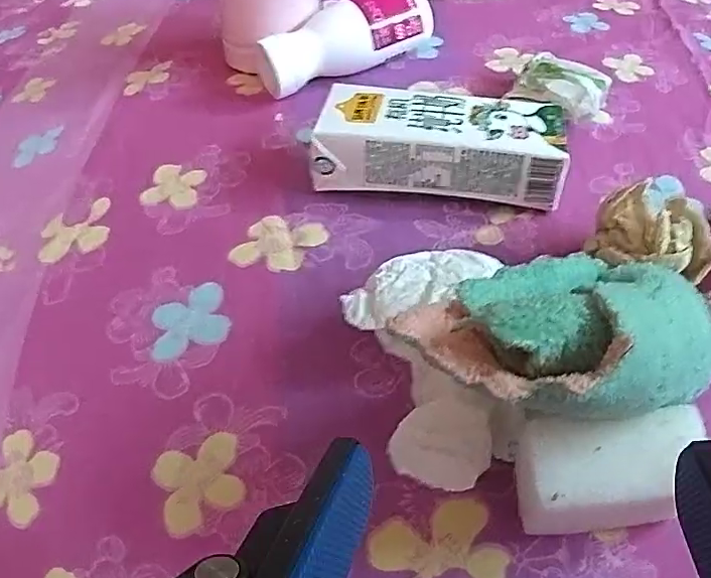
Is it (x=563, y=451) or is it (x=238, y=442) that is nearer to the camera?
(x=563, y=451)

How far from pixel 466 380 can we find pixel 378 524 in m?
0.084

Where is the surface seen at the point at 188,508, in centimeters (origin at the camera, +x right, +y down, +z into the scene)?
(-6.3, 7.5, 20.7)

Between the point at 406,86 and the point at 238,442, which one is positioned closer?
the point at 238,442

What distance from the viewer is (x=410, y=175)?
28.5 cm

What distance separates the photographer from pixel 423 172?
283 mm

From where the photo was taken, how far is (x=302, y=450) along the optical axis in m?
0.219

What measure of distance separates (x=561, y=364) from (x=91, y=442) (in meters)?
0.185

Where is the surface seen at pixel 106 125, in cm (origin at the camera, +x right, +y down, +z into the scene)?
(-16.7, -10.3, 37.2)

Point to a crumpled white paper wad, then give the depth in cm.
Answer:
(441,443), 19.3 cm

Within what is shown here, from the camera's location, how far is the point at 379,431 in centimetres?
22.1

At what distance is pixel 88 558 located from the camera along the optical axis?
0.196m

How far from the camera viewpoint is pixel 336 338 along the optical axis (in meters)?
0.250

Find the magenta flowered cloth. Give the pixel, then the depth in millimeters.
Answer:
(26, 271), 292 millimeters

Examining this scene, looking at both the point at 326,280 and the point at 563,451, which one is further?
the point at 326,280

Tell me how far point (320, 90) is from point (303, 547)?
32.9 cm

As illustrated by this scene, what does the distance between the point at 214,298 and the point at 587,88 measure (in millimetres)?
214

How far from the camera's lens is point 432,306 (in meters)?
0.155

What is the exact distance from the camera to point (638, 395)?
14.5 centimetres
